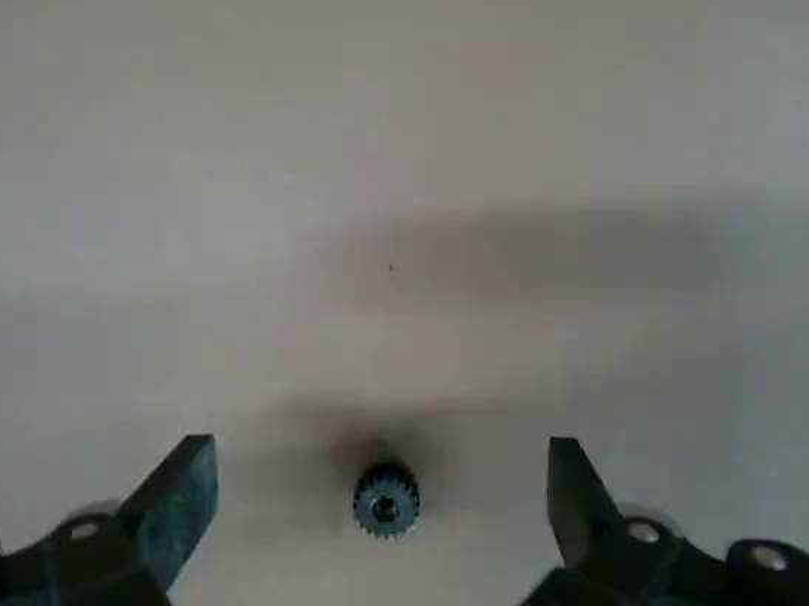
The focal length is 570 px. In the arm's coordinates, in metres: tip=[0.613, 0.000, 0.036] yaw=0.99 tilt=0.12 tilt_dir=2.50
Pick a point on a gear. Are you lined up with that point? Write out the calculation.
Gear: pixel (384, 500)
Spot straight below the gripper: (392, 409)
Gap right in the image ≈ -0.002 m
Gap up in the image ≈ -0.029 m
Image right, in the arm's axes = (cos(yaw), sin(yaw)) = (cos(0.99), sin(0.99)) = (0.549, 0.836)
Image up, in the arm's axes = (-sin(yaw), cos(yaw)) = (-0.836, 0.549)
Move = gap right * image right + gap up * image up = -0.002 * (0.549, 0.836) + (-0.029) * (-0.836, 0.549) = (0.023, -0.018) m
New position = tip + move = (0.613, 0.000) + (0.023, -0.018) = (0.636, -0.018) m
Length of the move = sqrt(0.023^2 + (-0.018)^2) = 0.029 m
Lined up (within 0.02 m)? 0.029 >= 0.02, so no
